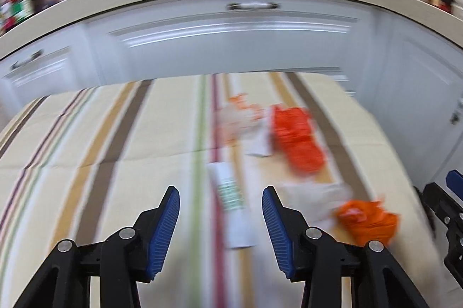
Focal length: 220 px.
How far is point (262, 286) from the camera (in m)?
0.14
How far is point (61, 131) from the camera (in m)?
0.31
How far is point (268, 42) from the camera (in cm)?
50.1
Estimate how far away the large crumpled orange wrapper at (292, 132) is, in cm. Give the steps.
Physical span ≈ 7.3 cm
Opposite edges: (283, 108), (308, 174)
Apparent span = sqrt((308 - 283)^2 + (174 - 108)^2) = 71 px
Depth = focal length * physical span / apparent span = 220 * 7.3 / 71 = 22.6 cm
